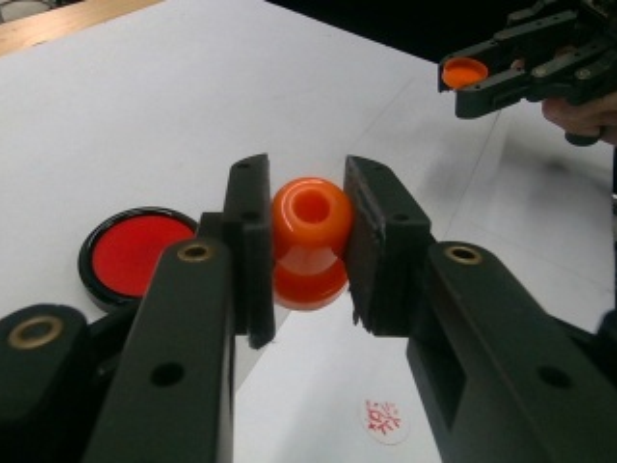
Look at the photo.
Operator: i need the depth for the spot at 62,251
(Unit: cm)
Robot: Estimated at 21.8 cm.
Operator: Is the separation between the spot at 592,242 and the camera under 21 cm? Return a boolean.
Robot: False
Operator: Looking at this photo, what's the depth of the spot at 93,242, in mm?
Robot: 211 mm from the camera.
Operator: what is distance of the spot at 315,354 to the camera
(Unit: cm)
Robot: Close to 20.8 cm.
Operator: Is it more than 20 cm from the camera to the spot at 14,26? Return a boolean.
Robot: True
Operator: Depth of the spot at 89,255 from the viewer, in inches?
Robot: I'd estimate 8.1 in.
